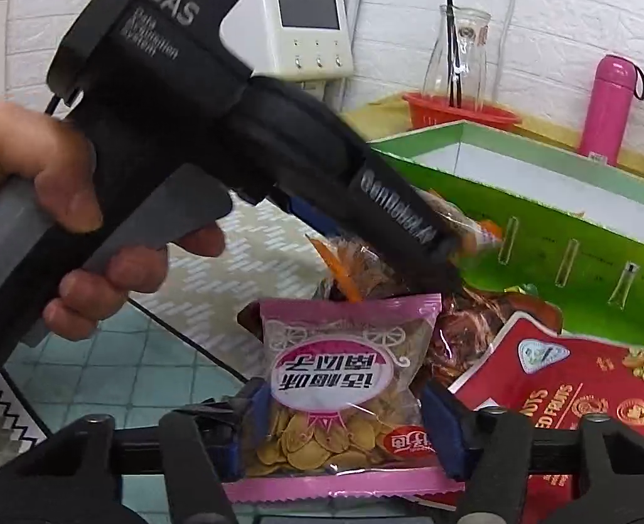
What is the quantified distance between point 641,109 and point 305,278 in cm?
63.6

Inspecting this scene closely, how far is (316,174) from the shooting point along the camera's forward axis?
0.120 metres

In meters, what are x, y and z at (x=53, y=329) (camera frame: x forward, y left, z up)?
(0.146, 0.096, -0.023)

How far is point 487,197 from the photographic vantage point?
0.255m

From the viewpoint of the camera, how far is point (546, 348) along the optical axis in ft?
0.668

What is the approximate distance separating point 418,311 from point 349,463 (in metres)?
0.058

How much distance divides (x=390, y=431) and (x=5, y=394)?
0.548 feet

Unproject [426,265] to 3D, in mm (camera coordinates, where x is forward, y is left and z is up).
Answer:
(141, -32, -1)

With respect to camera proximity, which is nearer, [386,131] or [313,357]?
[313,357]

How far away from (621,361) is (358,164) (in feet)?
0.484

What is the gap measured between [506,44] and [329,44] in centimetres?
30.9

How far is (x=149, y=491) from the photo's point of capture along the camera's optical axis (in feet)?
0.465

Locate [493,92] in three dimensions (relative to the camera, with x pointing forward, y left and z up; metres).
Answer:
(0.722, -0.287, 0.290)

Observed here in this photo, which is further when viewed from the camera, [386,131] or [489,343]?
[386,131]

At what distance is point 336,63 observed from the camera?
31.45 inches

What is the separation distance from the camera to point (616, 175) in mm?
372

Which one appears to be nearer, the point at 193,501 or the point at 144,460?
the point at 193,501

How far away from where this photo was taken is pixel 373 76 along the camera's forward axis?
2.777 feet

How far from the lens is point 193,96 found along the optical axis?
116mm

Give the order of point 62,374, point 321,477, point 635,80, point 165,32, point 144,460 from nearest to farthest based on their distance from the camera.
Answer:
point 144,460, point 165,32, point 321,477, point 62,374, point 635,80

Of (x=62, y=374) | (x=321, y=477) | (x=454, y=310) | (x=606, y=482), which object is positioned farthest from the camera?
(x=454, y=310)

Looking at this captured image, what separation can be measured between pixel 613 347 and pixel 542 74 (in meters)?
0.622

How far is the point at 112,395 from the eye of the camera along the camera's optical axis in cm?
18.1
